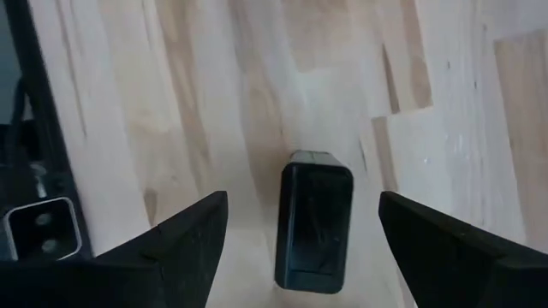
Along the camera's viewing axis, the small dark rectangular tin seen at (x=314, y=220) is 12 centimeters out.
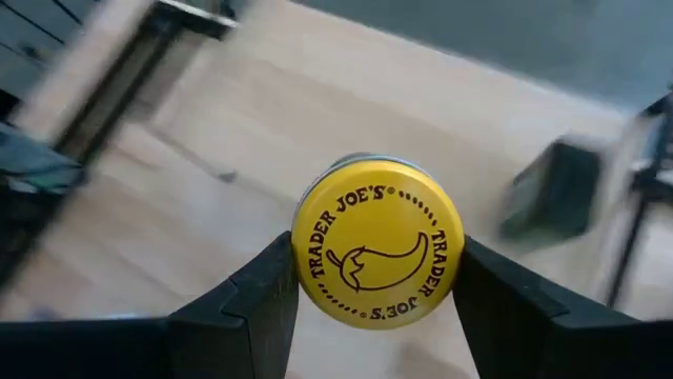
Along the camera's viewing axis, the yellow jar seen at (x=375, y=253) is 9 centimeters out.
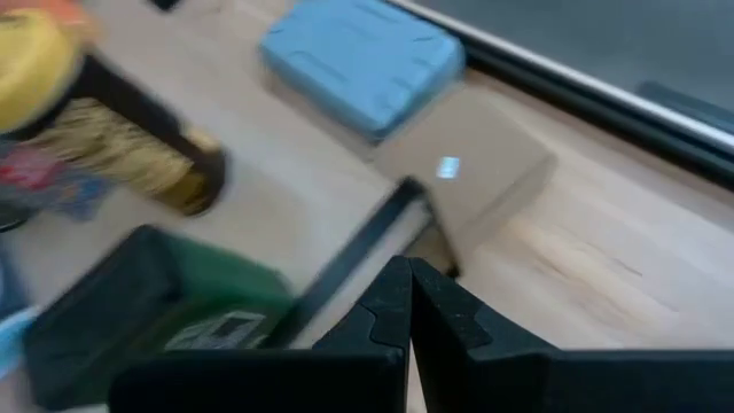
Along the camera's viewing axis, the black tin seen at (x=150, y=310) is 10 centimeters out.
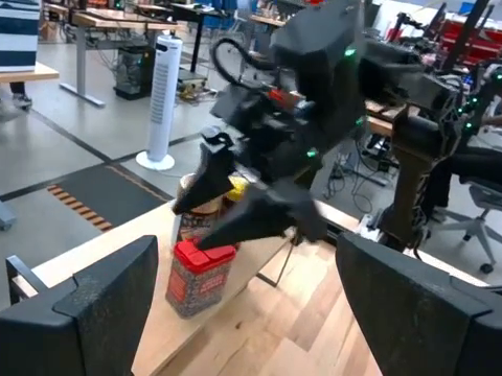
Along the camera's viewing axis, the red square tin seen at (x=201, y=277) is 36 centimeters out.
